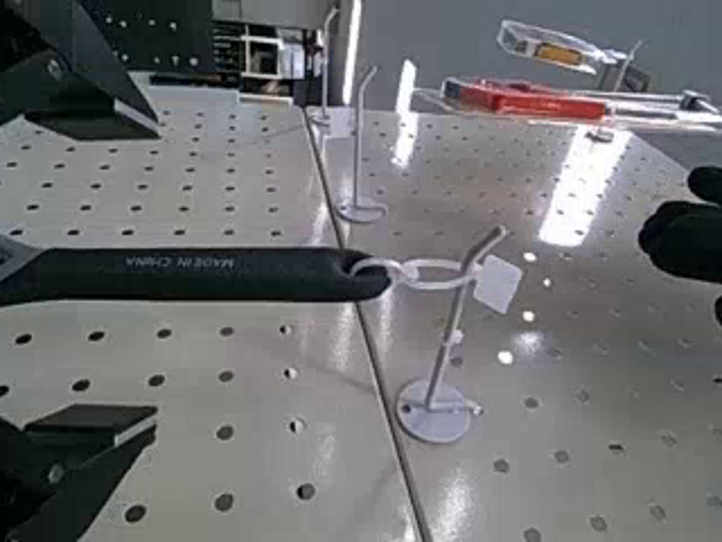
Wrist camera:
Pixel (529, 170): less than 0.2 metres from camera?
no
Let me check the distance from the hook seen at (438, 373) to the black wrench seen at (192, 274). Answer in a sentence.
distance from the hook seen at (438, 373) to the black wrench seen at (192, 274) is roughly 0.106 metres
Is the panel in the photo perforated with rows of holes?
Yes, it is.
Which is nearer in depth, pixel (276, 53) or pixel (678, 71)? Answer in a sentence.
Between pixel (276, 53) and pixel (678, 71), the lens is nearest to pixel (678, 71).
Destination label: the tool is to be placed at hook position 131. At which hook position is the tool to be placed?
Hook position 131
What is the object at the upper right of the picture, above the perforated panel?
A red tool in clear packaging
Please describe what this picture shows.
A black-handled tool hangs by a white tie from a metal hook on a light perforated panel, with other hooks and a packaged red item nearby and dark gripper jaws at the left edge.
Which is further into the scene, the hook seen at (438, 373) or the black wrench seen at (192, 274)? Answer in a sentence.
Between the black wrench seen at (192, 274) and the hook seen at (438, 373), the one that lies farther from the camera is the hook.
